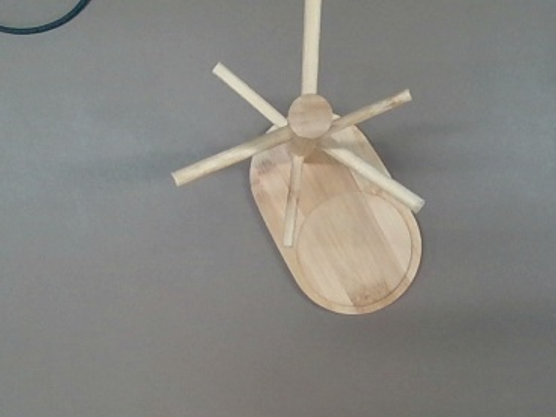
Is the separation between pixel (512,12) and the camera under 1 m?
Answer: Yes
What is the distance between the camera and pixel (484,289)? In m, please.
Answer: I'd estimate 0.618 m.
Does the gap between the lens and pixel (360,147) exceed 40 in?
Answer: No
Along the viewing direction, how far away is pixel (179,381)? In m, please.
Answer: Around 0.622 m.
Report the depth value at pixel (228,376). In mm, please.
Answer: About 622 mm from the camera.
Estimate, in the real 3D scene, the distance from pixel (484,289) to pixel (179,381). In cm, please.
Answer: Around 34.3 cm.
